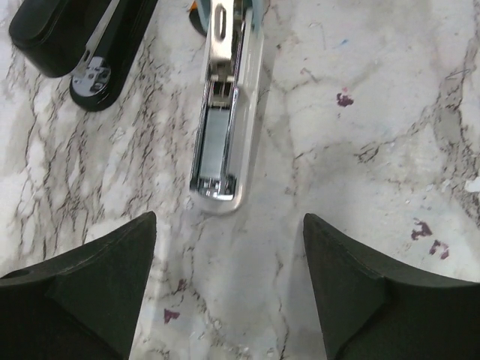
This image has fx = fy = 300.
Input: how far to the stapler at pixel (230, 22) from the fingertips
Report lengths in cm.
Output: 9.3 centimeters
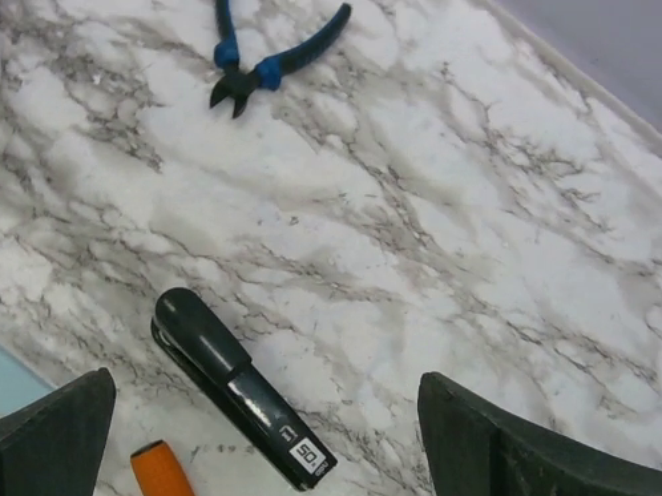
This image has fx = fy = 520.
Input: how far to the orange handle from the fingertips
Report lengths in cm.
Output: 18.3 centimeters
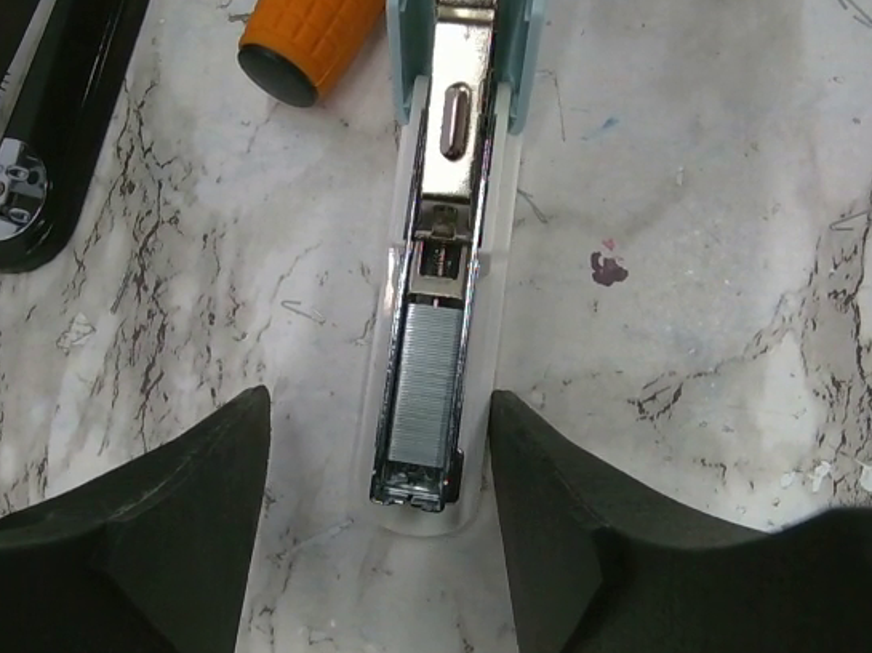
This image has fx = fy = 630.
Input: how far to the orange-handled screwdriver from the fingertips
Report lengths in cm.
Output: 9.3 centimeters
